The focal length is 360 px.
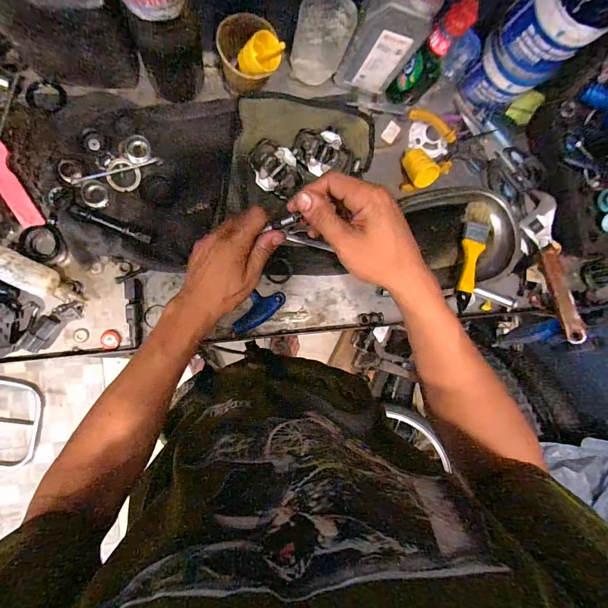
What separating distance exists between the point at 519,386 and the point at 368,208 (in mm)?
901

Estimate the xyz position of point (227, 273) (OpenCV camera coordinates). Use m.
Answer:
(-0.083, -0.032, 0.377)

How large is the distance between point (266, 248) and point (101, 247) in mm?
260

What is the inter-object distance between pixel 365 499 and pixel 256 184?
42.3 cm

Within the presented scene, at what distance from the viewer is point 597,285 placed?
636 mm

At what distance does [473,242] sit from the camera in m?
0.566

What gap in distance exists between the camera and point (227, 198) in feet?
1.681

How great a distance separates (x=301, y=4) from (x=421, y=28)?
0.151m

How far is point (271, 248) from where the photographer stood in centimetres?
37.8

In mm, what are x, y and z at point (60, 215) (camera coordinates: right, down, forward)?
(-330, -119, 463)

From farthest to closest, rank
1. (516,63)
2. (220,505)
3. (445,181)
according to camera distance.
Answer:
(445,181), (516,63), (220,505)

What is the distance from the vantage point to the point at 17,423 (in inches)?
47.52

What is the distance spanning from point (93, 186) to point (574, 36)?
0.618 metres

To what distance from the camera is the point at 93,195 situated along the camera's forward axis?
47.7 cm

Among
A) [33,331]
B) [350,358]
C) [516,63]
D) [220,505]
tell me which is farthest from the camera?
[350,358]

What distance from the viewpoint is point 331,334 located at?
1517 mm

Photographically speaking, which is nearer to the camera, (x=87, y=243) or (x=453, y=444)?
(x=453, y=444)

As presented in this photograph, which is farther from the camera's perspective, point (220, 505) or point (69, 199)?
point (69, 199)

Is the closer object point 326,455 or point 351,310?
point 326,455

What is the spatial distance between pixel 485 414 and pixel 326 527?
207mm

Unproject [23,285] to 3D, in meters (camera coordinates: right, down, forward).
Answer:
(-0.355, -0.023, 0.425)

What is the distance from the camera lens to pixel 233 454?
0.320m

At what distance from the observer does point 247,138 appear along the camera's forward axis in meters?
0.511
